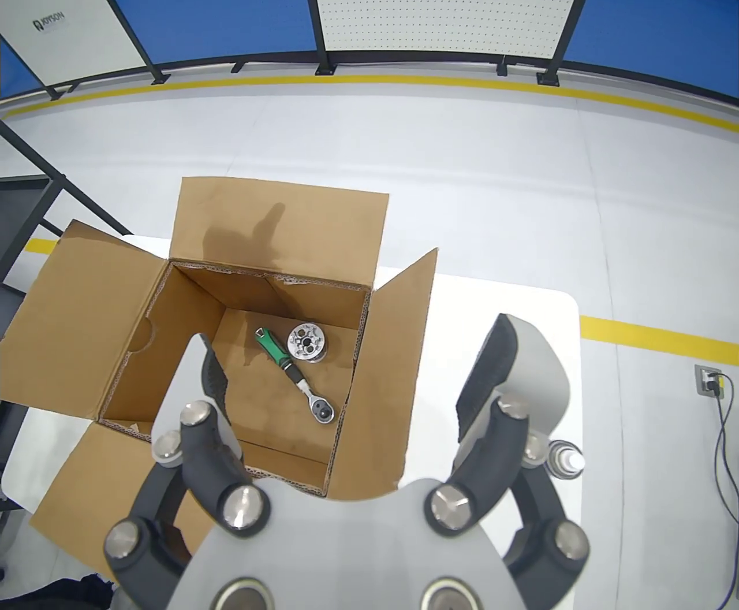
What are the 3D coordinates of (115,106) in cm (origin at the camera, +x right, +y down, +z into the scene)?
(-201.1, -162.7, 202.1)

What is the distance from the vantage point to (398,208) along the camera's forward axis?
4.561 ft

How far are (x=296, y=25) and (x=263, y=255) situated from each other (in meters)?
2.291

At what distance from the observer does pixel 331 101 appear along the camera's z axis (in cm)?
178.2

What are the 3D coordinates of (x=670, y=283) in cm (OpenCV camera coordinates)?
(132.3, -11.0, 111.8)

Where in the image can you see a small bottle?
(563, 459)

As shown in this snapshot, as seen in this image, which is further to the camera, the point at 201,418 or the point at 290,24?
the point at 290,24

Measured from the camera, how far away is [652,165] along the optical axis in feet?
4.551

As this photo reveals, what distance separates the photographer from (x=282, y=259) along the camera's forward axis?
35.7cm

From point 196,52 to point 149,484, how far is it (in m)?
3.013

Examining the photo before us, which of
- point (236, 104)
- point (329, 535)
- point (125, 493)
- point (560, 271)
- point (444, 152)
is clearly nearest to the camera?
point (329, 535)

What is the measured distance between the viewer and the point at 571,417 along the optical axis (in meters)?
0.409

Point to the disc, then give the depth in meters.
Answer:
(307, 342), 0.430 meters

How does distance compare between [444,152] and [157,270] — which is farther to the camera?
[444,152]

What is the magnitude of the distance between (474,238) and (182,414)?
137.0 cm

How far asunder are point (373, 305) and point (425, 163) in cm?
145.1

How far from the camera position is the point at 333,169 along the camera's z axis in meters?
1.533

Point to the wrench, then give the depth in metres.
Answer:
(292, 374), 0.449 metres

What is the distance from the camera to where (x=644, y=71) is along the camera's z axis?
1523 mm

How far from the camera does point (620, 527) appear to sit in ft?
2.632
